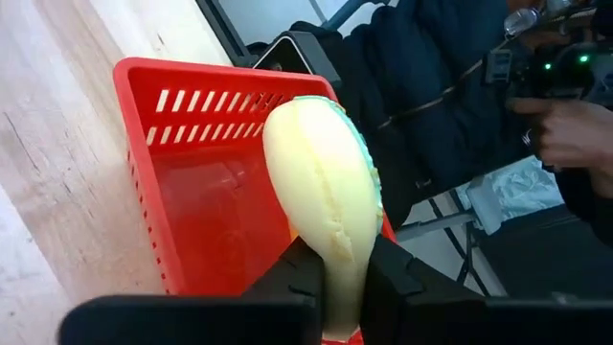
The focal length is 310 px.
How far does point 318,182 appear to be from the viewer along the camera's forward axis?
0.277 feet

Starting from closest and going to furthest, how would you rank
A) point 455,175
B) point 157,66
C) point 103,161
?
point 157,66, point 103,161, point 455,175

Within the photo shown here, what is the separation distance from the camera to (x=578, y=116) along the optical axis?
40.9 cm

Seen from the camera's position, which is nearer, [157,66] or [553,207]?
[157,66]

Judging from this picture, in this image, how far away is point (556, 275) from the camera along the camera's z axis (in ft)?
6.110

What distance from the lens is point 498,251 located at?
2099mm

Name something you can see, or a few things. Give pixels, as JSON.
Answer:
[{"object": "red basket", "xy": [145, 116]}]

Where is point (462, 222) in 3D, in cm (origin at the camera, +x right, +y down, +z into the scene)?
(35.1, 10.9, 70.8)

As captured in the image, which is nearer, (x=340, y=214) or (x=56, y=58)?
(x=340, y=214)

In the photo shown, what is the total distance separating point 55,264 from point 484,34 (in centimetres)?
69.0

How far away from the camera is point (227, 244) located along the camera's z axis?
0.549ft

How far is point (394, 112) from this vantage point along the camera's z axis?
643 mm

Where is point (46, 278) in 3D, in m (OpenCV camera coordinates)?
(-0.101, 0.040, 0.118)

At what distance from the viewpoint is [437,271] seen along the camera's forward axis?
68 millimetres

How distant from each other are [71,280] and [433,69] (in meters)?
0.639

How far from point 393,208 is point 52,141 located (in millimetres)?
569

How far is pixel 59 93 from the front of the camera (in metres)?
0.145

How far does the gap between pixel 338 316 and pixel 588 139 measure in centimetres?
49.0
